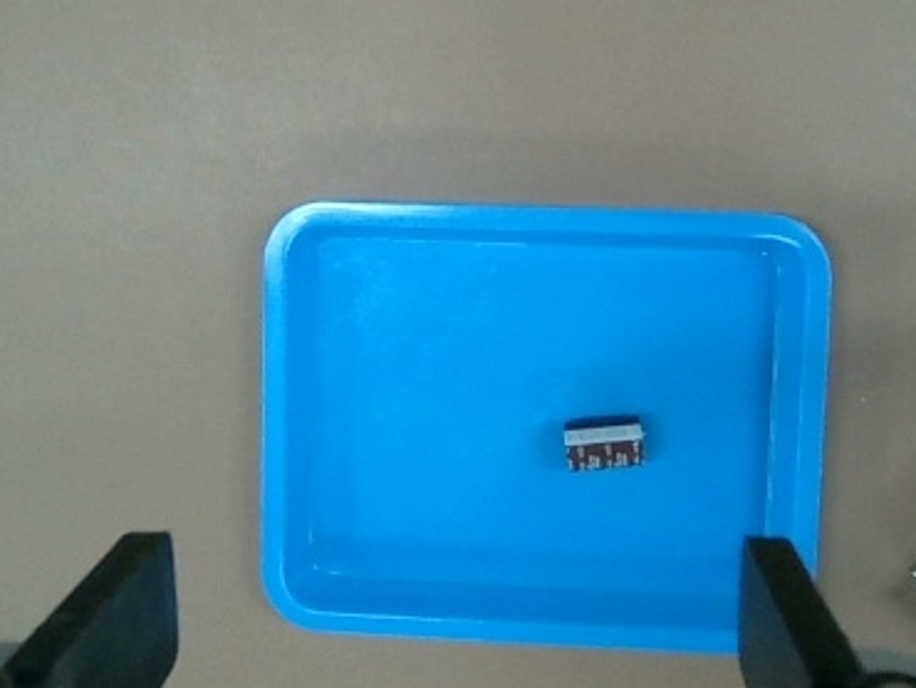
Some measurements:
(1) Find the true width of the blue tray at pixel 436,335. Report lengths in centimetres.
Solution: about 33.1 centimetres
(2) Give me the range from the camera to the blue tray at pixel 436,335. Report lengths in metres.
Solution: about 0.597 metres
